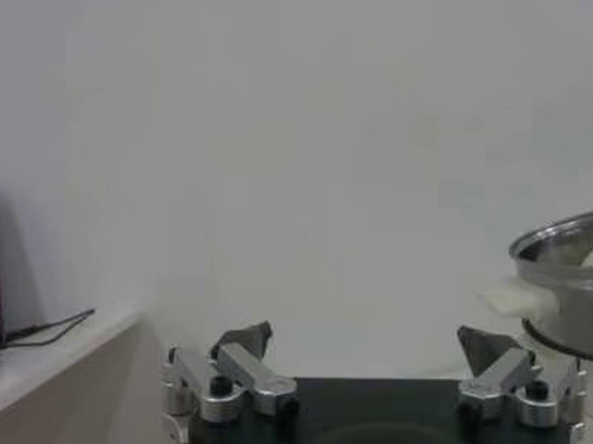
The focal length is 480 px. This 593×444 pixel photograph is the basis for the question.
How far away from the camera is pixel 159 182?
769 millimetres

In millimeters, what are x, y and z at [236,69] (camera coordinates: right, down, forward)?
(-89, -231, 734)

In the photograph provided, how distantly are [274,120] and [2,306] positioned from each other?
1.625ft

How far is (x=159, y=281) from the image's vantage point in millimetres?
783

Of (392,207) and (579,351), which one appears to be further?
(392,207)

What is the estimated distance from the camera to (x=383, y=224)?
724mm

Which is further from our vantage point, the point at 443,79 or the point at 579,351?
the point at 443,79

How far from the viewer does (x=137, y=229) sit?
0.781m

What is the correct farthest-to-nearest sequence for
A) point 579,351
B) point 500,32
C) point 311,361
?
1. point 311,361
2. point 500,32
3. point 579,351

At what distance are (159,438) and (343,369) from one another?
1.073ft

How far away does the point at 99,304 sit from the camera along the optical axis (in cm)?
80.0

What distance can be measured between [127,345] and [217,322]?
153 mm

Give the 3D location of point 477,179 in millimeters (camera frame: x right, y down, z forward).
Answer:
(272, -64, 696)

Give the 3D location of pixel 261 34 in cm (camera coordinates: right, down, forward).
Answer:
(-5.1, -28.2, 72.4)

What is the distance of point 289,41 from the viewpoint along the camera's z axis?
28.27 inches

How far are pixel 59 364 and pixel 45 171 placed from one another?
340mm

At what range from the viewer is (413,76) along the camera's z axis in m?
0.696

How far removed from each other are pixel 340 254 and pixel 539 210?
1.016 feet

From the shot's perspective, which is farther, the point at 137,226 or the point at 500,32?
the point at 137,226

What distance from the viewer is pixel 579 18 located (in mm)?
651

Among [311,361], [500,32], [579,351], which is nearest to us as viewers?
[579,351]

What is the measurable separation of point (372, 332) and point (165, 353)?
1.091ft

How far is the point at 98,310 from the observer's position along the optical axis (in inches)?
31.45
